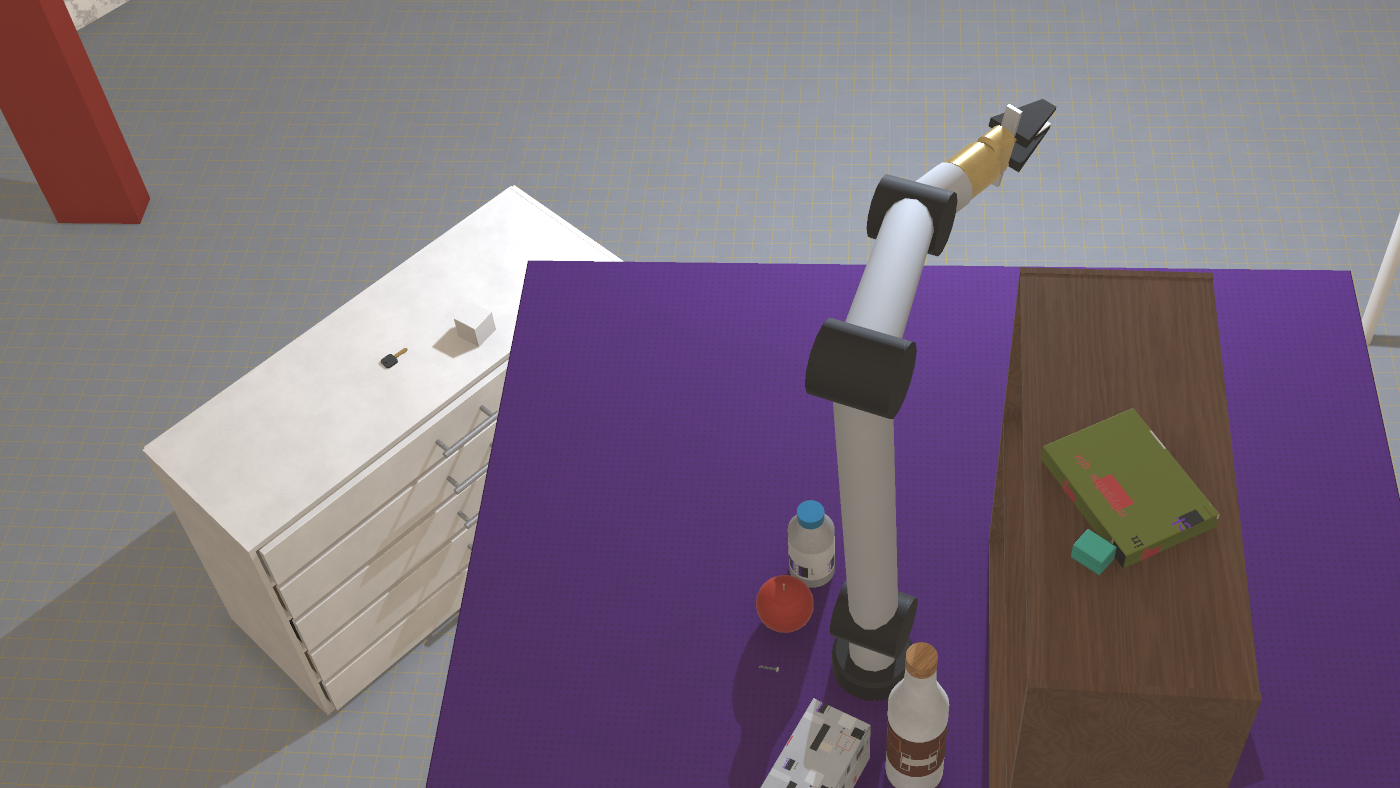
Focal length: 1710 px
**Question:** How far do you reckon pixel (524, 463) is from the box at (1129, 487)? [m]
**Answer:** I'd say 0.87 meters.

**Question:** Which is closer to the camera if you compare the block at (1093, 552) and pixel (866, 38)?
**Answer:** The block at (1093, 552) is nearer.

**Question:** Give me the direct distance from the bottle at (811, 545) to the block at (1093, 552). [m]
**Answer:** About 0.53 meters apart.

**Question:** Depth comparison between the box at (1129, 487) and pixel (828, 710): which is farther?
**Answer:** The farther one is pixel (828, 710).

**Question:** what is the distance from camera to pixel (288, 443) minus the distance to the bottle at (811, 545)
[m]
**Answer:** 0.70 meters behind.

